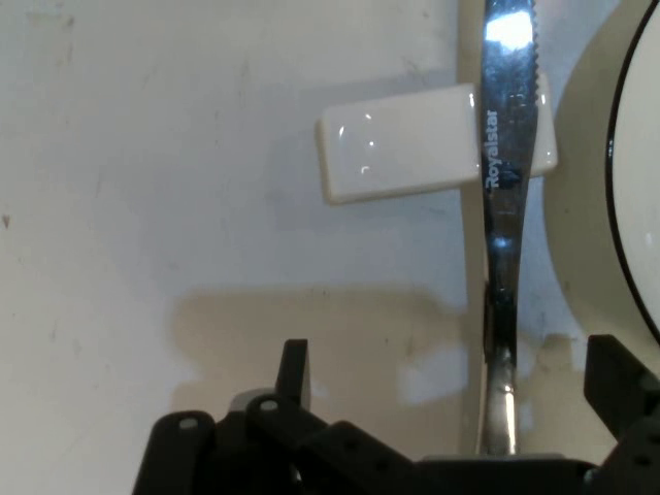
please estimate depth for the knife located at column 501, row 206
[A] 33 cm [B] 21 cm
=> [B] 21 cm
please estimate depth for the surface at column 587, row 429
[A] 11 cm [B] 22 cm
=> [B] 22 cm
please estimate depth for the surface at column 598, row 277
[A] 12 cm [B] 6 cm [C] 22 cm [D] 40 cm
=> [C] 22 cm
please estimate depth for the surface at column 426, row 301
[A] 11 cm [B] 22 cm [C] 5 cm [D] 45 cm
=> [B] 22 cm
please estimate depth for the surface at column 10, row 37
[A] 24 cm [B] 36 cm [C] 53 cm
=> [A] 24 cm
